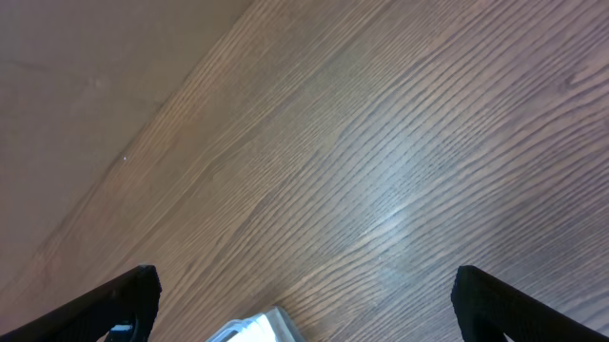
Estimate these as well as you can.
Guess how far the surface at [126, 235] is from the lens. I need it in inches. Roughly is fine.
22 inches
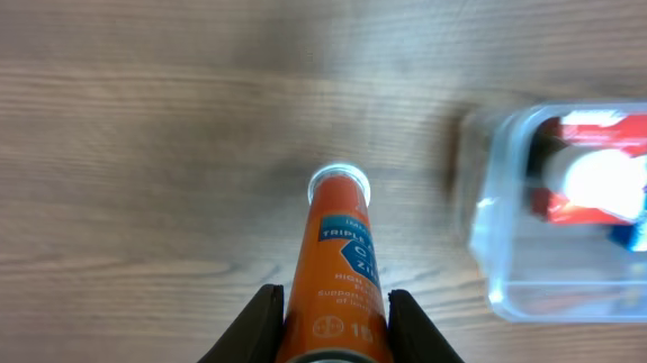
Guess how far the surface at [8, 244] is from the lens. I need it in inches. Roughly is fine.
12 inches
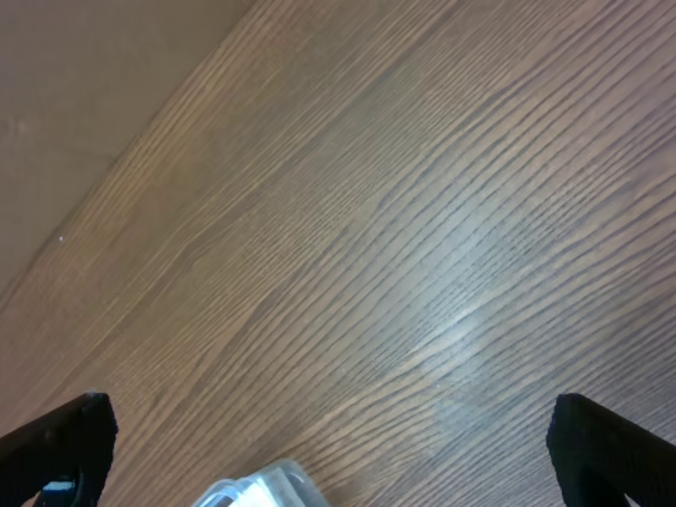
Guess how far the surface at [642, 72] is from the lens. I need it in inches. Roughly is fine.
13 inches
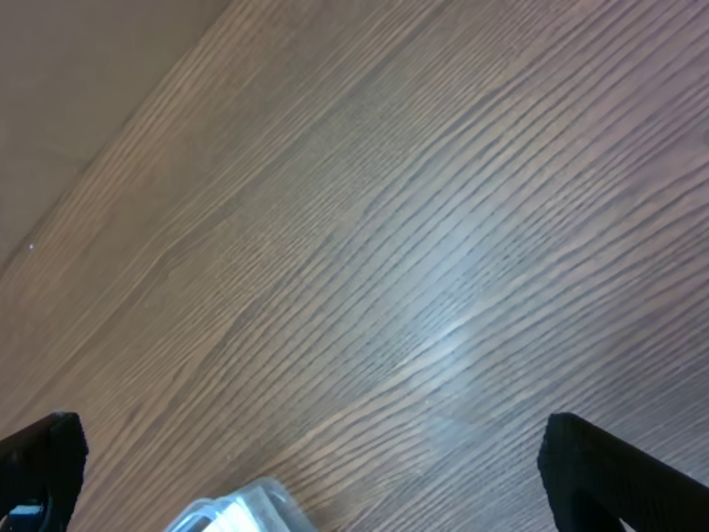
Guess how far the surface at [700, 222] is from the lens. I need it in inches. Roughly is fine.
13 inches
